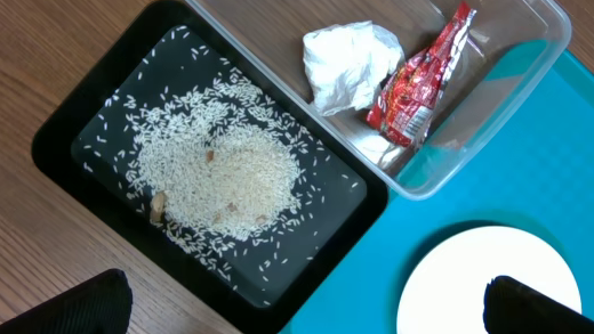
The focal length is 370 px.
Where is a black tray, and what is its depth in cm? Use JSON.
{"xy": [258, 307], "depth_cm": 36.5}
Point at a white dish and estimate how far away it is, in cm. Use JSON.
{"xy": [484, 253], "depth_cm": 37.4}
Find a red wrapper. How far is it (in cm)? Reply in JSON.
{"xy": [401, 113], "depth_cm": 33.8}
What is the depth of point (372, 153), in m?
0.366
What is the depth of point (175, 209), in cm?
35.5
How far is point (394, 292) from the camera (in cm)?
37.4
